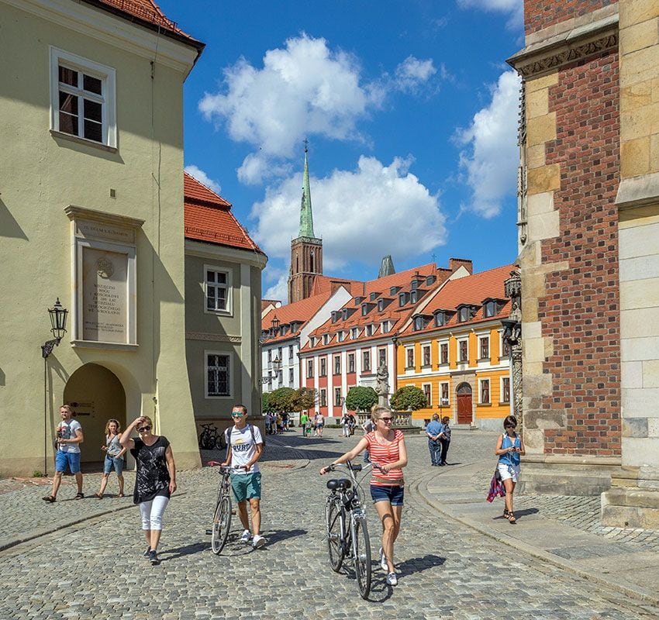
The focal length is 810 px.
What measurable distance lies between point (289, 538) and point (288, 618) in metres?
3.80

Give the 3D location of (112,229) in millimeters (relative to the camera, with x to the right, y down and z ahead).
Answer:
(-5121, -1908, 19000)

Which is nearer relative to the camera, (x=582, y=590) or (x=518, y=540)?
(x=582, y=590)

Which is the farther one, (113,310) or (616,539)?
(113,310)

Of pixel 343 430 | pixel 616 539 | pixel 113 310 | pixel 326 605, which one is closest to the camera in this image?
pixel 326 605

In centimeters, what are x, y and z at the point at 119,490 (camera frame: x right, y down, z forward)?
(-412, 353, 1578)

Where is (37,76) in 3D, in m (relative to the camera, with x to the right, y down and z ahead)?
(-6.56, -5.26, 18.14)

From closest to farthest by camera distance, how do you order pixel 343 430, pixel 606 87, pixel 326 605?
pixel 326 605, pixel 606 87, pixel 343 430

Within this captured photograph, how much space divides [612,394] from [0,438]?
39.8 ft

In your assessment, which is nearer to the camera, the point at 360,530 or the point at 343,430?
the point at 360,530

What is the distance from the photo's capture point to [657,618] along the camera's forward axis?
21.7 ft

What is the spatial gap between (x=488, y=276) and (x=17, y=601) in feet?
193

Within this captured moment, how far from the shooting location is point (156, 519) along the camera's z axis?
9.00 meters

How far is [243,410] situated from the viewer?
10008mm

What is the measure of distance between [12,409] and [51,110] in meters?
6.77

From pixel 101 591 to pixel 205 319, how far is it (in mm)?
19214

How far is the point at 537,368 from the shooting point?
14.9 metres

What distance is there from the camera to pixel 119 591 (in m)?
7.54

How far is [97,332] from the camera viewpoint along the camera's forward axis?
18562mm

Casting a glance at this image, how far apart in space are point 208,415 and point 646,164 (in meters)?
18.9

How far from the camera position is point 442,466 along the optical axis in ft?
76.6

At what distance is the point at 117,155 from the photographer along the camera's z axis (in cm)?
1950

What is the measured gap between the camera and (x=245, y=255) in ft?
89.9
